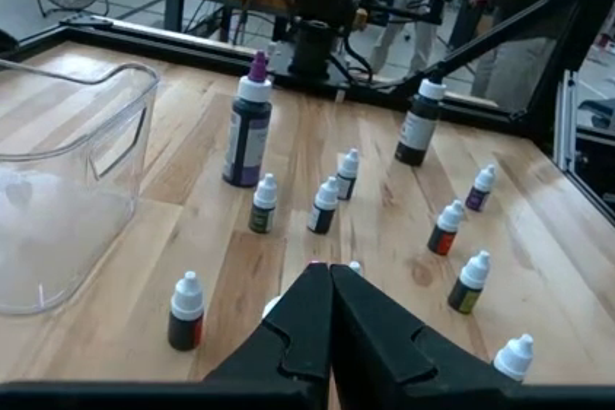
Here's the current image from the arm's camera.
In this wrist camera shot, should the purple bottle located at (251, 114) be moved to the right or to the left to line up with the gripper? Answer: Right.
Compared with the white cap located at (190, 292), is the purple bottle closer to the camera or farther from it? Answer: Farther.
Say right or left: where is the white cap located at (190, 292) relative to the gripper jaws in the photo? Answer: Left.
